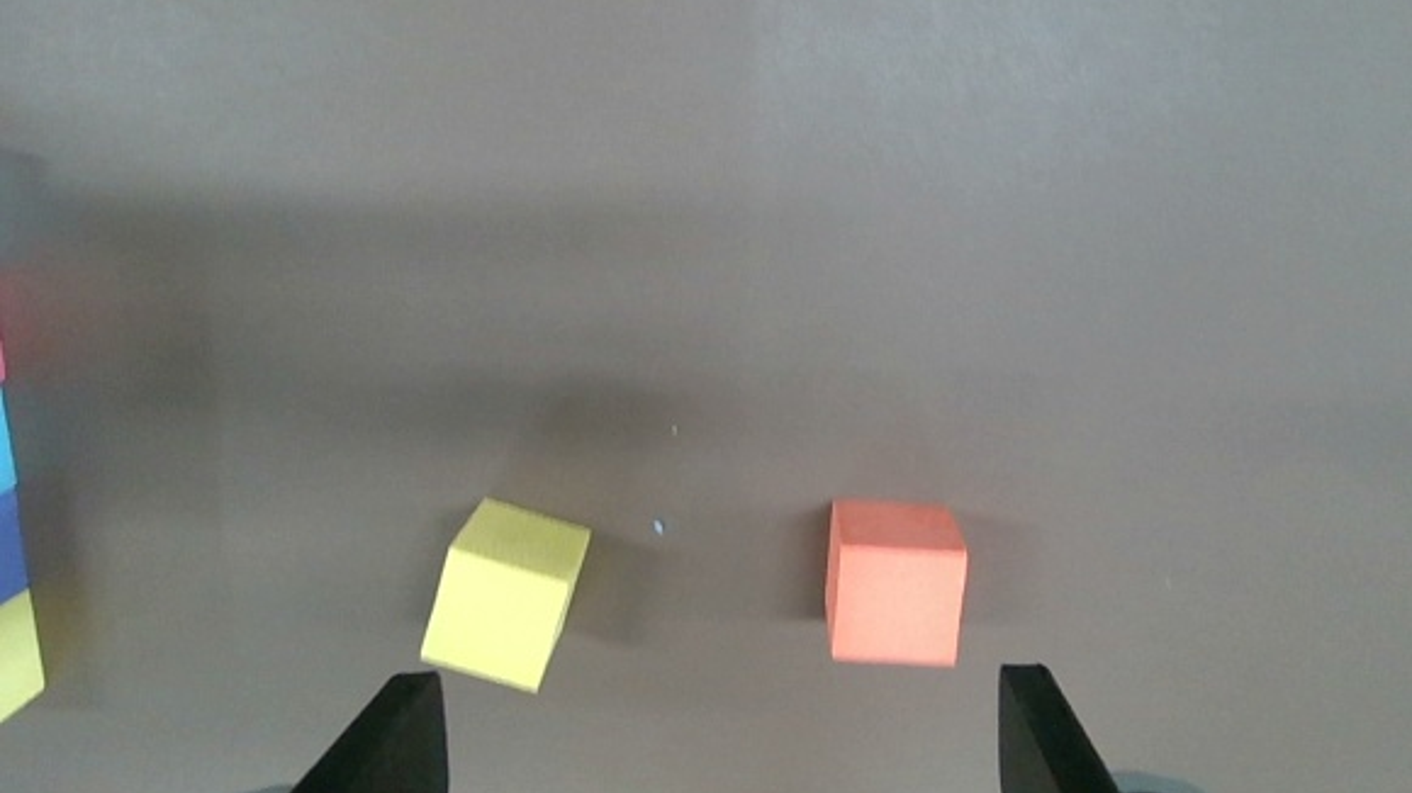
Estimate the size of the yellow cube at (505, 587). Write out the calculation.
Physical span ≈ 8.3 cm
Edges: (478, 675), (529, 513)
Span in the image = √((529 − 478)² + (675 − 513)²) = 170 px
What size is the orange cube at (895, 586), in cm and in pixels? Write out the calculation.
Physical span ≈ 8.0 cm
Edges: (890, 661), (901, 503)
Span in the image = √((901 − 890)² + (661 − 503)²) = 158 px
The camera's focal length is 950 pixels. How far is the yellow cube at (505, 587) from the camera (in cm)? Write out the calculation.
Distance = focal length × physical span / span in the image = 950 × 8.3 / 170 = 46.4 cm
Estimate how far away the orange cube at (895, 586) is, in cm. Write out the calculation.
Distance = focal length × physical span / span in the image = 950 × 8.0 / 158 = 48.1 cm
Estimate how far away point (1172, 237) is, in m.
0.47
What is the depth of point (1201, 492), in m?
0.51
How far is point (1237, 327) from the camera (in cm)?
48.3
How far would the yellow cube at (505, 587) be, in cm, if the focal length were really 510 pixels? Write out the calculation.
Distance = focal length × physical span / span in the image = 510 × 8.3 / 170 = 24.9 cm
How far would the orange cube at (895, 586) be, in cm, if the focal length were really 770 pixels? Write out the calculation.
Distance = focal length × physical span / span in the image = 770 × 8.0 / 158 = 39.0 cm
